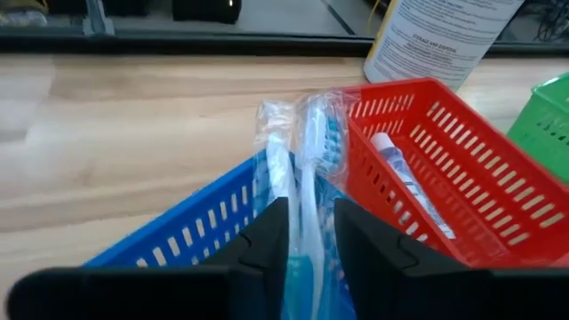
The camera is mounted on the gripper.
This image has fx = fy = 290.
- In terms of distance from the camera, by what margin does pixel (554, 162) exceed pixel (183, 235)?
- 0.145 meters
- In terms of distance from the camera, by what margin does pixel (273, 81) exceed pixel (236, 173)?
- 0.156 meters
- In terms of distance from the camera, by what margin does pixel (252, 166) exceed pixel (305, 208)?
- 0.026 meters
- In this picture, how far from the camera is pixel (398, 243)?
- 0.069 meters
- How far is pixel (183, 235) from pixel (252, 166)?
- 0.043 meters
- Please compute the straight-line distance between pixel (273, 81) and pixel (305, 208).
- 0.204 meters
